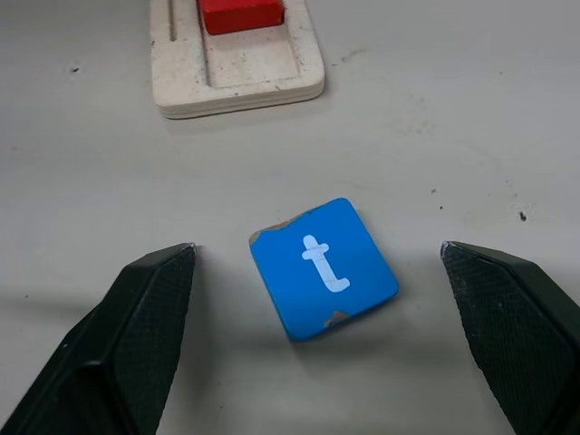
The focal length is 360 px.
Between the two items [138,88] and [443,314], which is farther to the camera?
[138,88]

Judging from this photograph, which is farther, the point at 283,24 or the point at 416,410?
the point at 283,24

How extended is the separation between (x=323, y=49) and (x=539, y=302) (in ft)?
0.350

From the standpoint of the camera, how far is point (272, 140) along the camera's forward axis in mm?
116

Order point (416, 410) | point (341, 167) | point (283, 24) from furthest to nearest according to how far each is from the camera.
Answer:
point (283, 24), point (341, 167), point (416, 410)

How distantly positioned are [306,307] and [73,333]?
0.165 ft

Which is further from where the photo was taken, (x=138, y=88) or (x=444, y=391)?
(x=138, y=88)

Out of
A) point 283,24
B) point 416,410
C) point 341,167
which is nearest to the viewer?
point 416,410

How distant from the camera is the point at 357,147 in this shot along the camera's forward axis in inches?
4.49

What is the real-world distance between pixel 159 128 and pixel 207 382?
0.265 ft

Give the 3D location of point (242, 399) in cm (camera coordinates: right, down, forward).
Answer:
(-1.0, 4.3, 8.4)

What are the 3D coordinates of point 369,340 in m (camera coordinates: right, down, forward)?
(0.021, 0.031, 0.089)

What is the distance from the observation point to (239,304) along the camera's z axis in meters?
0.094

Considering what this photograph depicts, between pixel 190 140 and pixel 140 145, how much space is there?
0.016 meters

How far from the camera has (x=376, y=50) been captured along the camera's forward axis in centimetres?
13.2

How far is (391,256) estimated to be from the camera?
0.323ft

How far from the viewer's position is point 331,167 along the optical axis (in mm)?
111

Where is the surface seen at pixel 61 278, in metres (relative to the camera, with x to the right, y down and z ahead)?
(-0.062, 0.017, 0.097)

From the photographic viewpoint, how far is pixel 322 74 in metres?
0.122

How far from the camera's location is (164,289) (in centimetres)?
7.5

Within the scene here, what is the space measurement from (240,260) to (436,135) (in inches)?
2.91

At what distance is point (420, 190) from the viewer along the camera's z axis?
0.351ft

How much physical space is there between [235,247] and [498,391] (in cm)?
7.1
